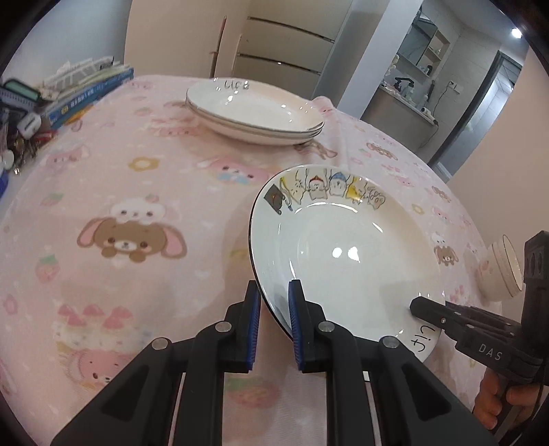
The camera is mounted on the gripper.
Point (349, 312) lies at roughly 15.2 cm from the camera.
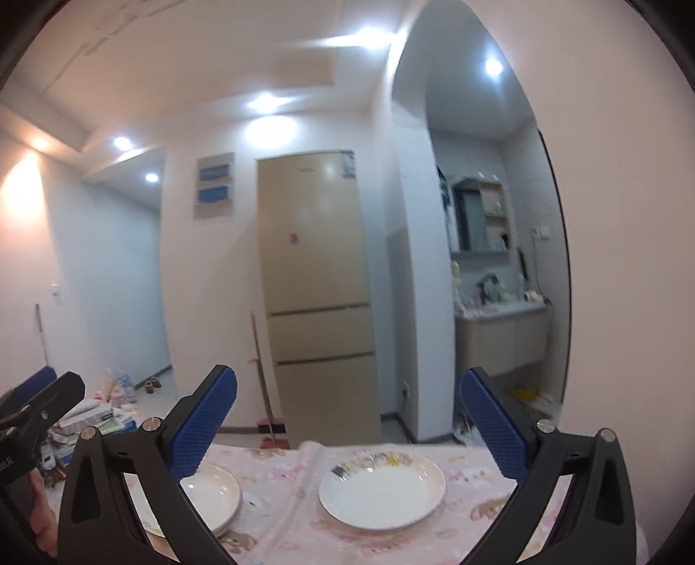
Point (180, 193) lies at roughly 166.5 cm from the camera.
